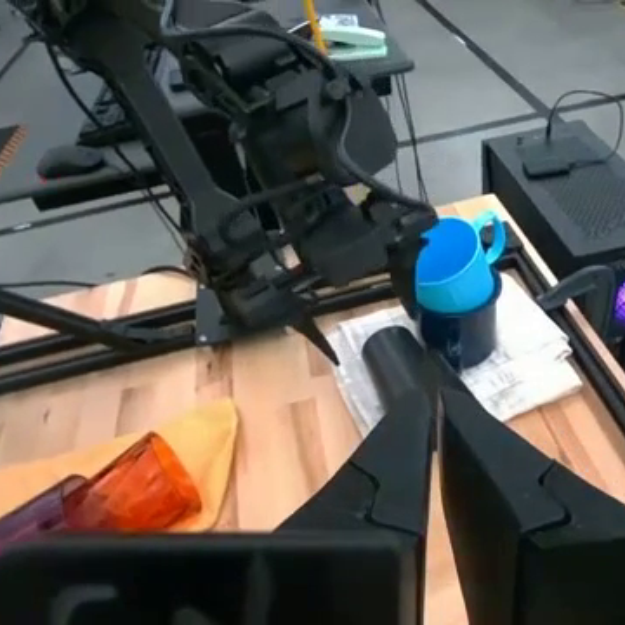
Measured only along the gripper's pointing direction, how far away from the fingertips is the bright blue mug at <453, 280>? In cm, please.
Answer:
42.6 centimeters
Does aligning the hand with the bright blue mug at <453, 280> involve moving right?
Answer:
yes
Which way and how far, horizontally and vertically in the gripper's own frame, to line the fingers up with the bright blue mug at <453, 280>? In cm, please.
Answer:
right by 5.4 centimeters and down by 10.4 centimeters
